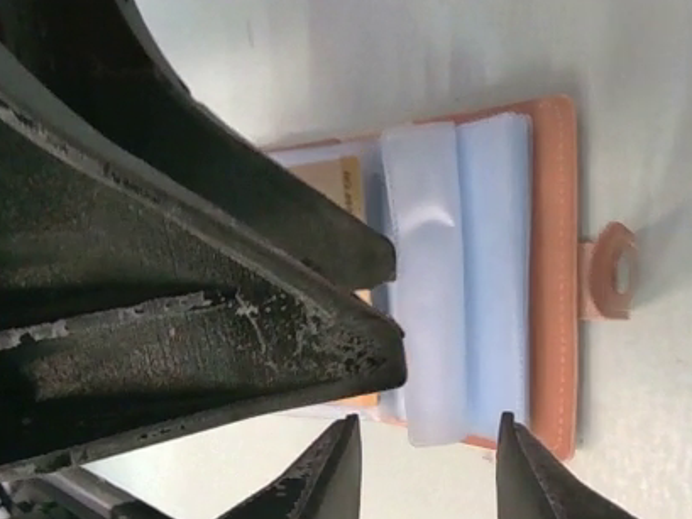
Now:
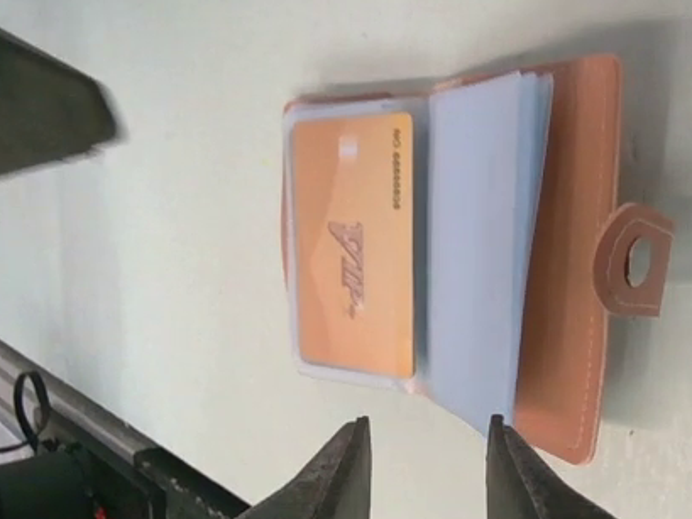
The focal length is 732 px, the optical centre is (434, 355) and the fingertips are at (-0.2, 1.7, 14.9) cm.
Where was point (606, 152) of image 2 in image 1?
[566, 180]
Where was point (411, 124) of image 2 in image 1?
[360, 167]
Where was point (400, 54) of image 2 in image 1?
[349, 104]
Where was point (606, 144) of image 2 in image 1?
[565, 173]
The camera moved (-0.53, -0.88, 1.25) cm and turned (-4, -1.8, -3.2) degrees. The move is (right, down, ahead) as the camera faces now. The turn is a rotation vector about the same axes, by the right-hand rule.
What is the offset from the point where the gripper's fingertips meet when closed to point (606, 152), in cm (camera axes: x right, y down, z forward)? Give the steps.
Same point in image 1: (566, 180)
Lens distortion: small
With the camera's turn undone = (566, 180) rotated by (4, 1.8, 3.2) degrees = (604, 132)
Shift in y = 132 - 152 = -20 px
Pixels from centre = 132 - 355 = -223 px
Depth = (focal length * move down - pixels from centre * move ahead) / shift = (732 * (-0.88) - (-223) * 1.25) / (-20) = (-644.16 - (-278.75)) / (-20) = -365.41 / (-20) = 18.3 cm
Right of the camera = (x - centre x) * depth / focal length = (606 - 434) * 18.3 / 732 = 4.3 cm
Down from the camera = (y - centre y) * depth / focal length = (152 - 355) * 18.3 / 732 = -5.1 cm
Offset = (right, down, depth) - fingertips = (4.3, -5.1, 18.3) - (-0.2, 1.7, 14.9) = (4.5, -6.8, 3.4) cm
Between the fingers? no
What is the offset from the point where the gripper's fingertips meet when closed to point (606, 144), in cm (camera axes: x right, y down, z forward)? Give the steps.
Same point in image 1: (565, 173)
Lens distortion: small
With the camera's turn undone = (565, 173) rotated by (4, 1.8, 3.2) degrees = (603, 125)
Shift in y = 125 - 144 = -19 px
Pixels from centre = 125 - 355 = -230 px
Depth = (focal length * move down - pixels from centre * move ahead) / shift = (732 * (-0.88) - (-230) * 1.25) / (-19) = (-644.16 - (-287.5)) / (-19) = -356.66 / (-19) = 18.8 cm
Right of the camera = (x - centre x) * depth / focal length = (606 - 434) * 18.8 / 732 = 4.4 cm
Down from the camera = (y - centre y) * depth / focal length = (144 - 355) * 18.8 / 732 = -5.4 cm
Offset = (right, down, depth) - fingertips = (4.4, -5.4, 18.8) - (-0.2, 1.7, 14.9) = (4.6, -7.1, 3.9) cm
Between the fingers? no
